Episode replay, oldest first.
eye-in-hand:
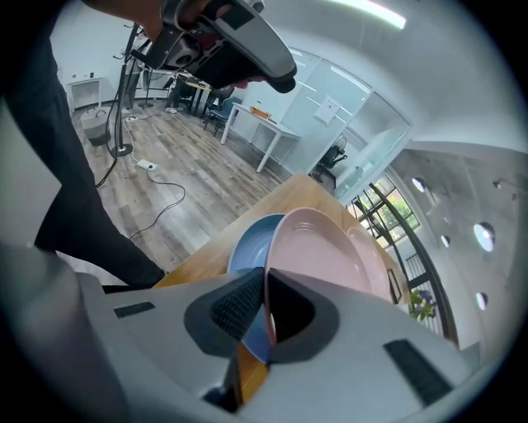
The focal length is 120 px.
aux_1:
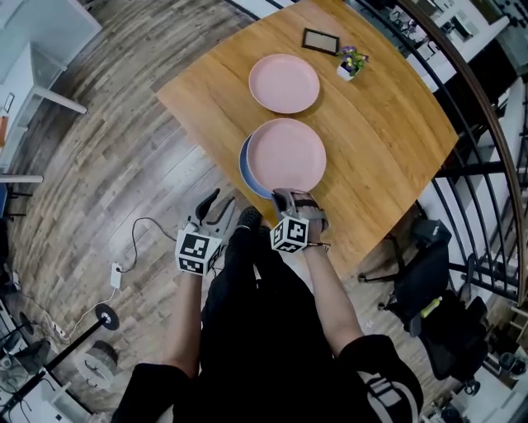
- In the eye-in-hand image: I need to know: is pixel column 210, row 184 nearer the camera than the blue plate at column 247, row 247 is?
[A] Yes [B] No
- [B]
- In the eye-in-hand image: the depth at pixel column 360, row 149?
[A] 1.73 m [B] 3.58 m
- [B]
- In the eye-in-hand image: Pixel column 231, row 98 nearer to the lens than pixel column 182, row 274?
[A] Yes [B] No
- [B]
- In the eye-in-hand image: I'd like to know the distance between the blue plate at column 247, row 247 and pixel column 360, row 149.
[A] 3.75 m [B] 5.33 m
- [B]
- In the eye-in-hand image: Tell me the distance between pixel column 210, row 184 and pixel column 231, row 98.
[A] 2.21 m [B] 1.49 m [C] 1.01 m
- [A]
